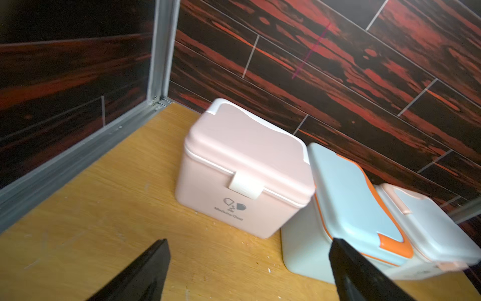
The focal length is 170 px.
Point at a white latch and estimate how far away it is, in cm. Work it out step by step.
Position in the image: (244, 184)
Endpoints: (232, 178), (261, 192)
Apparent size = sqrt((261 - 232)**2 + (192 - 178)**2) = 32 px
Real size ~ 4.7 cm
Depth = focal length * real size / apparent size = 170 * 4.7 / 32 = 25.0 cm
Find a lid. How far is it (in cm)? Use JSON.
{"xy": [358, 220], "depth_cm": 25.0}
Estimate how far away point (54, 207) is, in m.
0.240
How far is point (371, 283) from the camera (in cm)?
5.9
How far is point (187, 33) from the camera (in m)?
0.435
